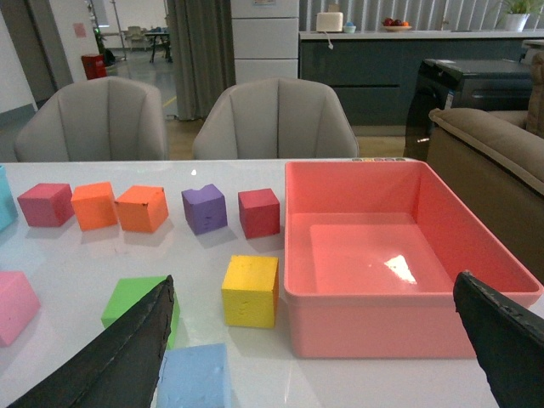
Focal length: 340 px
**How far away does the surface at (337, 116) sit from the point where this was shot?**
Around 986 millimeters.

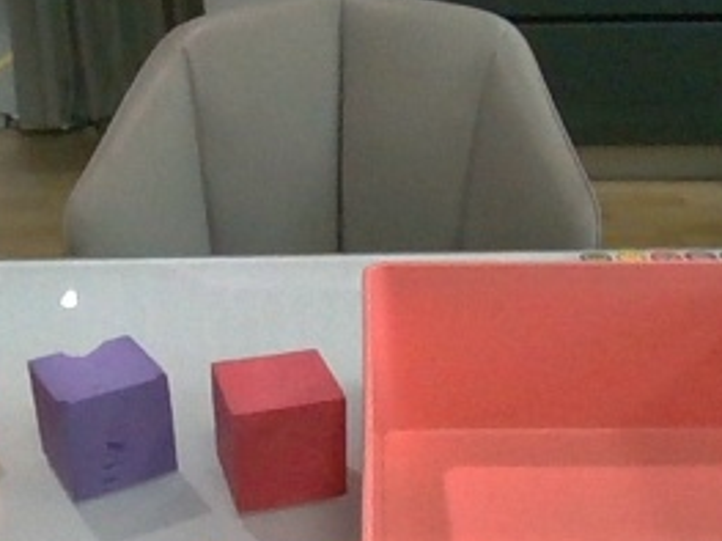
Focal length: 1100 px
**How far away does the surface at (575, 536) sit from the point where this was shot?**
Around 540 millimeters.

